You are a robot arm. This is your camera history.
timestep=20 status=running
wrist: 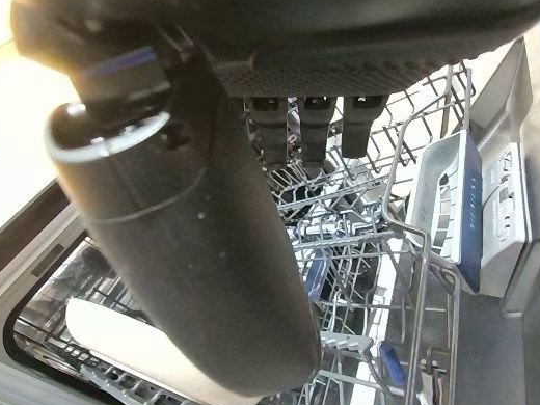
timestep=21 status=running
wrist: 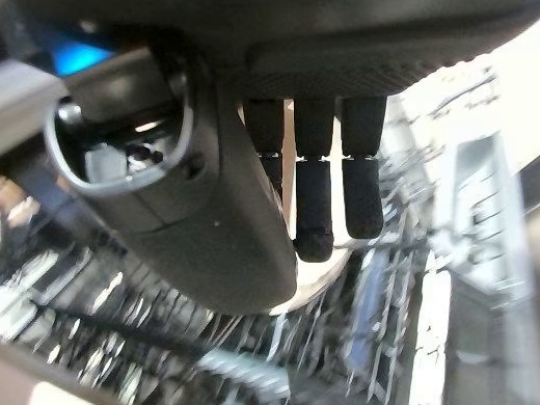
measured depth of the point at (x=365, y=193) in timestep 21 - 0.13 m
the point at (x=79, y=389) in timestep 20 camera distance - 0.34 m
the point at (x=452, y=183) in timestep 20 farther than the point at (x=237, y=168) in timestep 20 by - 0.26 m
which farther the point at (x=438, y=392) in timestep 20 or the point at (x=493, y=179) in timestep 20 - The point at (x=493, y=179) in timestep 20
